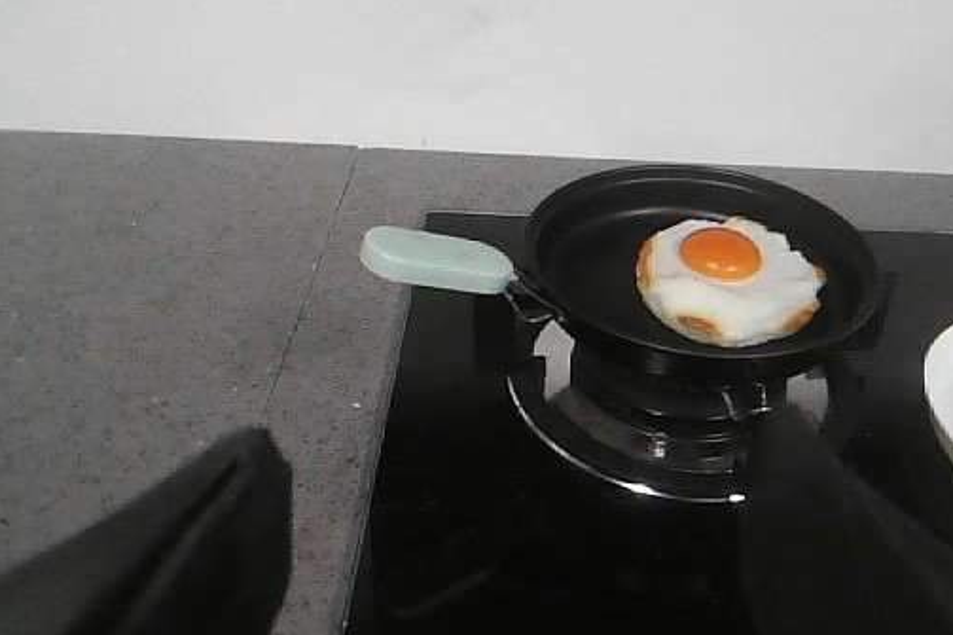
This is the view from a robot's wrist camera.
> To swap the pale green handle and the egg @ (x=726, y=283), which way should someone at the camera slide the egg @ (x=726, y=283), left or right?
Left.
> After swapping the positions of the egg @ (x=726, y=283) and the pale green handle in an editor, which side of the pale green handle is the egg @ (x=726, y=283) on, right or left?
Left.
